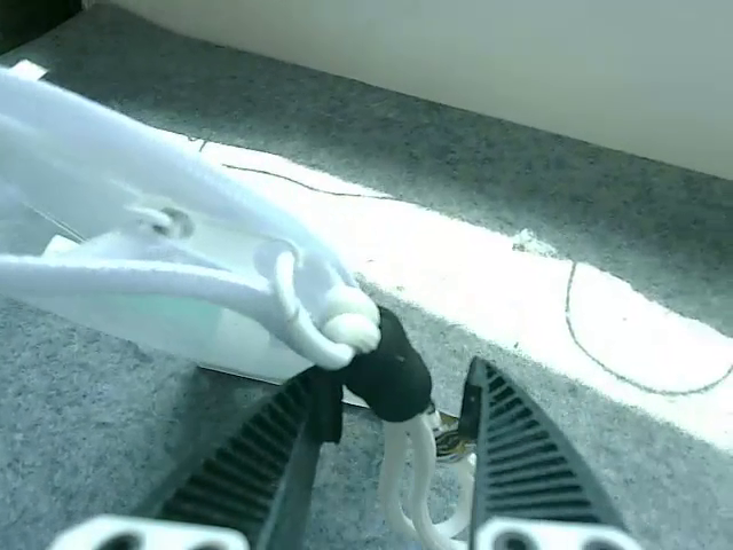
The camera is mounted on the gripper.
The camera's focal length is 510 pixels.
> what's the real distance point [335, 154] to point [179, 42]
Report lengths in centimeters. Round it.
Roughly 26cm.
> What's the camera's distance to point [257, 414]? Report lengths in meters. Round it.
Roughly 0.10m.
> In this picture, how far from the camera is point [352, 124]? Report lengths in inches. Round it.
Roughly 17in.
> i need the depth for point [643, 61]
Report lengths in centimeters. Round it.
Roughly 36cm.
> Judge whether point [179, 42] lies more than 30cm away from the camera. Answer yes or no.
Yes.
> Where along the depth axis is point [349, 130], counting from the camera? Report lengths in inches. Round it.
Roughly 17in.
